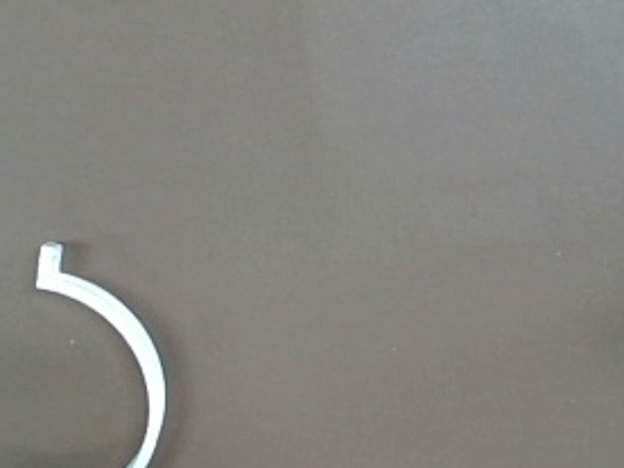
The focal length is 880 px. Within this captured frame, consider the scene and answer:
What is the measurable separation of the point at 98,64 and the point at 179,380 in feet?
0.650

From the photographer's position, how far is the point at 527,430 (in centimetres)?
56.1

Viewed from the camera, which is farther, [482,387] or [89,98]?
[482,387]

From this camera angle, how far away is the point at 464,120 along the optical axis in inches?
21.16

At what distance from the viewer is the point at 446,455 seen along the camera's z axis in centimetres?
55.9

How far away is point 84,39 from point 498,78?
0.815 feet

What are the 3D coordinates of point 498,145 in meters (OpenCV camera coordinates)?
(0.114, -0.054, 0.540)

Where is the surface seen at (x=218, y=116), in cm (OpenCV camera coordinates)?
(-5.6, -7.0, 52.8)

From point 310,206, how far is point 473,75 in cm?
12.6

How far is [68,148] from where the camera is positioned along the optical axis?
524mm

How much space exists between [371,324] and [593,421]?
0.158m

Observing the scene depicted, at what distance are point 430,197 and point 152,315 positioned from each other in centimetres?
18.5

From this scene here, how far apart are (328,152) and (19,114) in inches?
7.33

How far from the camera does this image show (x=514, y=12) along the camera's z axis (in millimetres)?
533

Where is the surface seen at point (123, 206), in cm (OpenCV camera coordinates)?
(-11.4, -1.6, 52.9)

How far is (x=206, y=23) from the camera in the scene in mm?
522

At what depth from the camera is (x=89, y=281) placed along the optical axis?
0.532 m

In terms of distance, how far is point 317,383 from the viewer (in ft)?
1.798

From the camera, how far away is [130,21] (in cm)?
51.9
